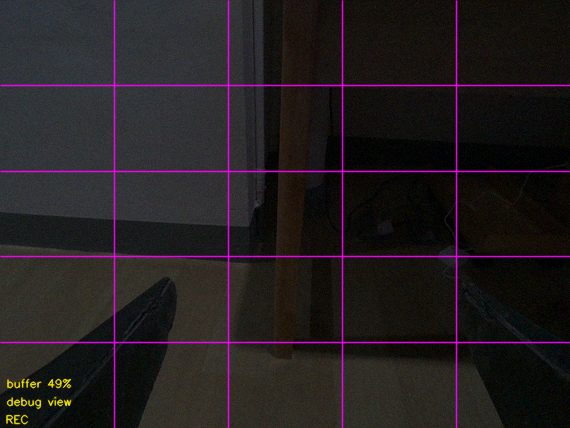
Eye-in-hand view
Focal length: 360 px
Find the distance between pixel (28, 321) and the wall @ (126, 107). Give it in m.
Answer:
0.498 meters
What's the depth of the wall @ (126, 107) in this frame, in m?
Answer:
0.709 meters
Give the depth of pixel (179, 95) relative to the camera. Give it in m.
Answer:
0.696 meters
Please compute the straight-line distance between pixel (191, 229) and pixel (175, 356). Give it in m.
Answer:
0.308 meters
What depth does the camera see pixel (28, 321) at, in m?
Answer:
0.749 meters
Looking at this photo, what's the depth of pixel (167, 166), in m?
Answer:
0.779 meters
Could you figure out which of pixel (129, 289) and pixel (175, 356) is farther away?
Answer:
pixel (129, 289)
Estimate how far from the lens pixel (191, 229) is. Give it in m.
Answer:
0.880 meters
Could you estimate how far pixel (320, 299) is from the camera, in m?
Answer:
0.828 meters
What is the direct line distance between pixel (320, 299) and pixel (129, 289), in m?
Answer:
0.451 meters
